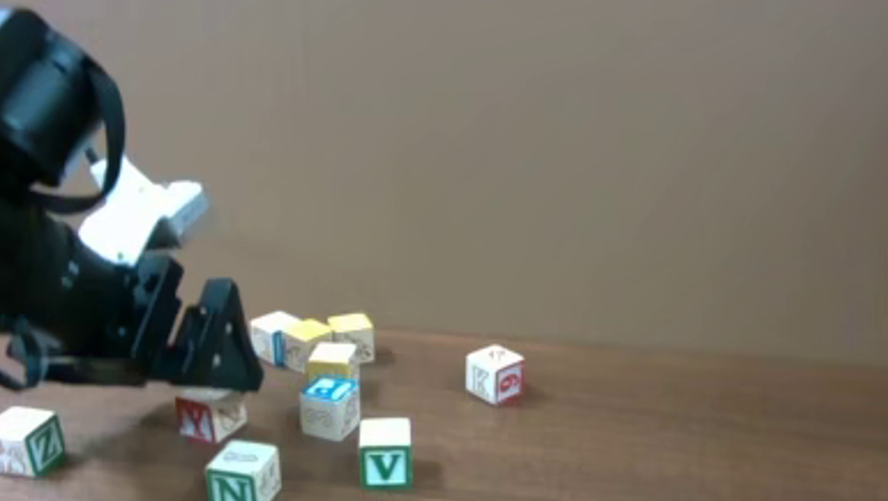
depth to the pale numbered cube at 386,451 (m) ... 0.433
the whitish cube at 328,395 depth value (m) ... 0.483
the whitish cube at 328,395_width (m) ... 0.037
